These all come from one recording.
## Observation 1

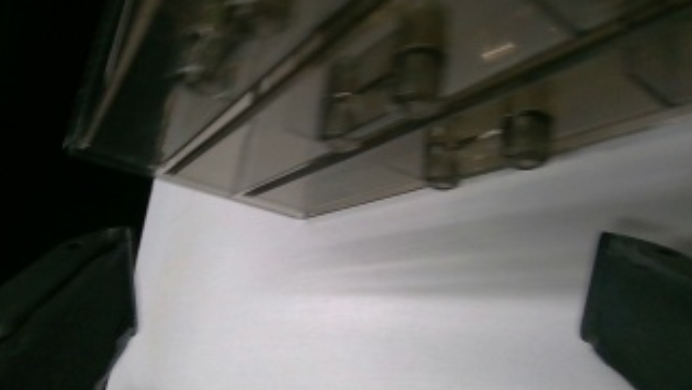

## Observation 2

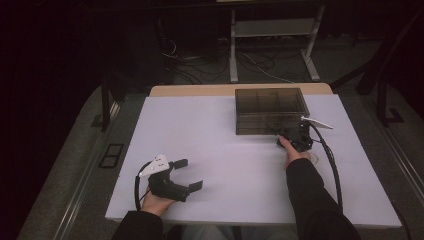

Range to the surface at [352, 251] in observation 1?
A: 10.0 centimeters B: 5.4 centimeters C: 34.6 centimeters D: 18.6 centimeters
D
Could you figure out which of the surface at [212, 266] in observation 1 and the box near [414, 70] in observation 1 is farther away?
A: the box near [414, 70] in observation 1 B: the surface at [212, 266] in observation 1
B
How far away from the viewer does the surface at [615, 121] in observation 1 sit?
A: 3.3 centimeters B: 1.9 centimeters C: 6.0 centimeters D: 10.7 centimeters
D
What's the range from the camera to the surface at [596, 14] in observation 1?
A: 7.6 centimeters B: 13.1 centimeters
A
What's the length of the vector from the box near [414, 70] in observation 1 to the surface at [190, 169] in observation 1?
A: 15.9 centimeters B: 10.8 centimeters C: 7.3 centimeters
B
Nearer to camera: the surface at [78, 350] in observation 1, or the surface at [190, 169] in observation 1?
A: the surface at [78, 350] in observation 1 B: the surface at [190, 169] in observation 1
A
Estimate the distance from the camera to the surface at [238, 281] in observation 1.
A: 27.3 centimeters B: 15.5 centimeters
A
